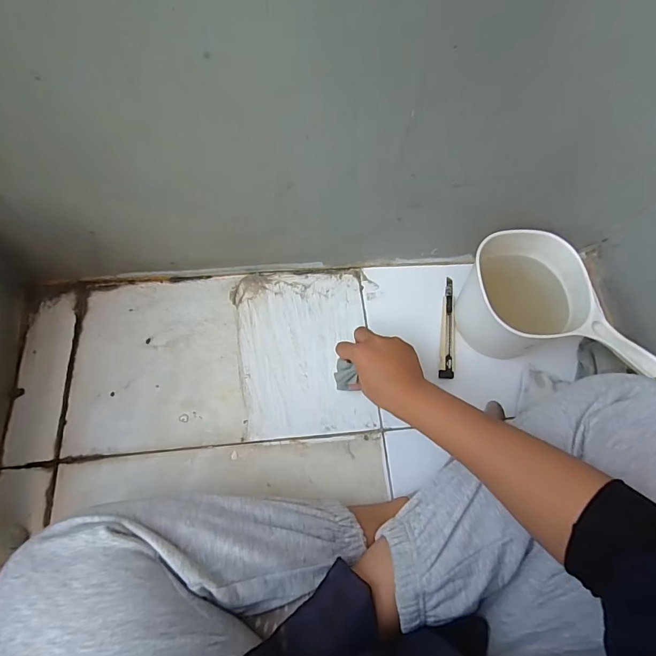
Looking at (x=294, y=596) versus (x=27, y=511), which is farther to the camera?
(x=27, y=511)

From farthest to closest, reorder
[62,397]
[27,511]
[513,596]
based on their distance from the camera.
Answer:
[62,397]
[27,511]
[513,596]

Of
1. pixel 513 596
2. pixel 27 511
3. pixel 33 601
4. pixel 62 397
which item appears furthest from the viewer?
pixel 62 397

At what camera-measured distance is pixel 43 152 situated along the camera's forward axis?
14.55 inches

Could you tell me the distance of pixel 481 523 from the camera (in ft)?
1.22

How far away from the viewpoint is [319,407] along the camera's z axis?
0.54m

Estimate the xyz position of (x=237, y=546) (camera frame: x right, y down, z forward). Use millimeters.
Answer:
(-82, 197, 367)

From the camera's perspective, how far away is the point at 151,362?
54.7 centimetres

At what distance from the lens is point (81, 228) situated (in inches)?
18.30

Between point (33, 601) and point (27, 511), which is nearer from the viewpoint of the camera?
point (33, 601)

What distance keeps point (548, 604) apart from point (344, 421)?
275 mm

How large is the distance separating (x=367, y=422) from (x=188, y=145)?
37.9 centimetres

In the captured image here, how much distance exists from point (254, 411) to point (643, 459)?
1.336ft

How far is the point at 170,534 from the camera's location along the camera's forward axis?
358 mm

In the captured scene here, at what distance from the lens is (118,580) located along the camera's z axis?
319 millimetres

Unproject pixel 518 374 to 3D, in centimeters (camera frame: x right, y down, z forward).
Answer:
(25.8, 6.3, 54.9)

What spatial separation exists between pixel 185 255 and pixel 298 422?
10.50 inches

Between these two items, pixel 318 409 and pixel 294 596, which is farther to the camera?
pixel 318 409

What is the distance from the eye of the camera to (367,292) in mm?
607

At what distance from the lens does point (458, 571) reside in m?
0.37

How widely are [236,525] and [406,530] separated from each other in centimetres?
16.5

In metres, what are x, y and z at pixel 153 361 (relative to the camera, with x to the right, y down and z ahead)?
(-0.235, 0.046, 0.547)

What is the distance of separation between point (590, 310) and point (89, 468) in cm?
63.4
